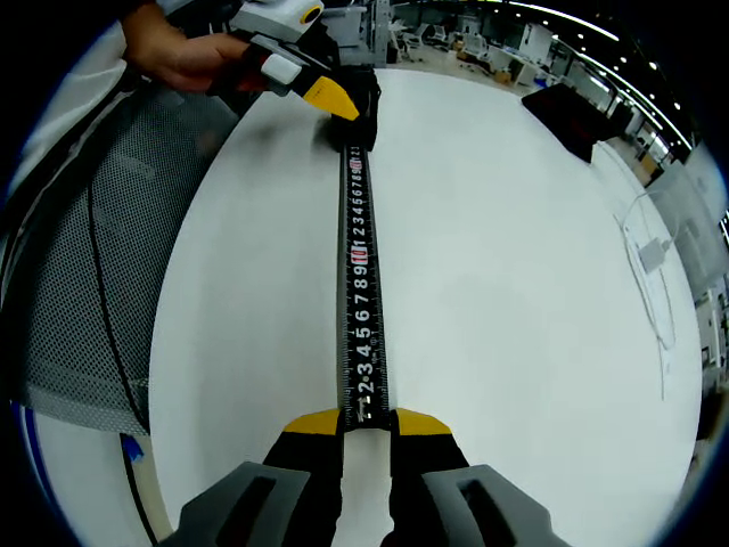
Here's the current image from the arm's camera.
* **pixel [414, 276] camera range:** 6 inches.
* **less depth (pixel [523, 243] vs pixel [522, 149]):** Pixel [523, 243].
* **range to pixel [353, 204]:** 7 inches.
